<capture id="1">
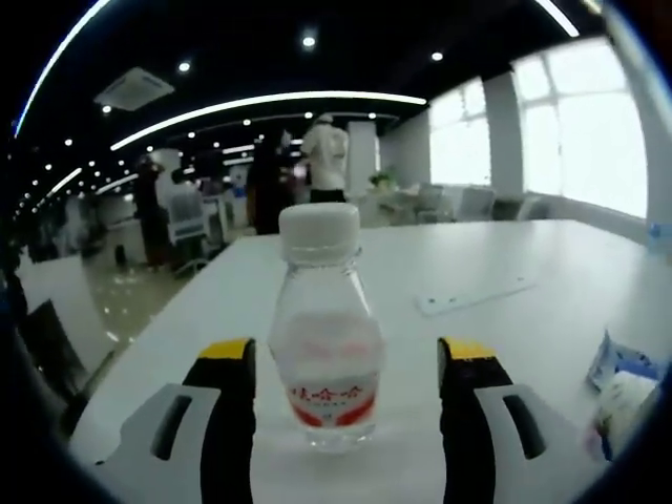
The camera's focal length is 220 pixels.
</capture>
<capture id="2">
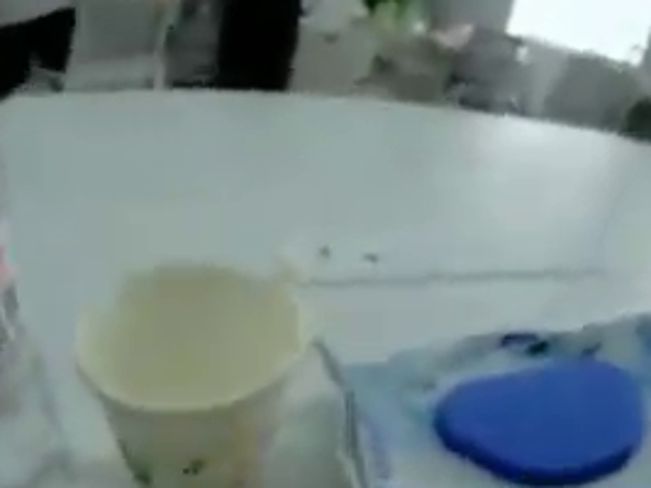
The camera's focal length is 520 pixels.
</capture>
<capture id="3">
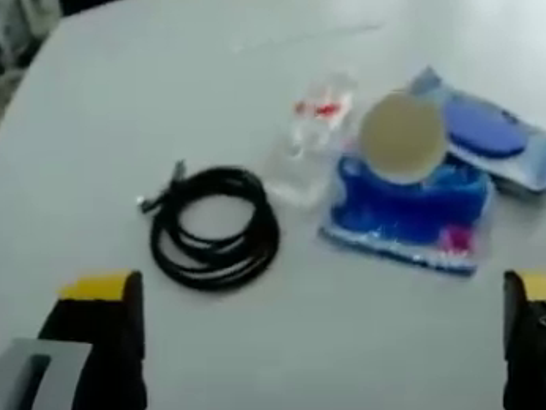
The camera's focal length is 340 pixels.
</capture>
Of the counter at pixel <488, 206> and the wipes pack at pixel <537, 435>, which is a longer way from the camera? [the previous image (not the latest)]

The counter

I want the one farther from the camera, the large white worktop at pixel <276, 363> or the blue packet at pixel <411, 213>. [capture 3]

The blue packet

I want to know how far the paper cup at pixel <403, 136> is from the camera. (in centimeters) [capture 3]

24.7 cm

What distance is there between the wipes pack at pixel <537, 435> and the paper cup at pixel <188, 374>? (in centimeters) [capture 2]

14.9 cm

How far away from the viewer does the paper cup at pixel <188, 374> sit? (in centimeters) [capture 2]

14.2 cm

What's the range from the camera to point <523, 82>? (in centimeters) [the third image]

38.4 cm

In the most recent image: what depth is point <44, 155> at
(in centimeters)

36.9 cm

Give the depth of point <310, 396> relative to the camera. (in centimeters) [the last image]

19.4 cm

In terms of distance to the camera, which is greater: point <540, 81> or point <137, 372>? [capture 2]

Point <540, 81>

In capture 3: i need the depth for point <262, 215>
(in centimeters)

27.3 cm

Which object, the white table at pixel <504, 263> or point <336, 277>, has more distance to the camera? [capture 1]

The white table at pixel <504, 263>

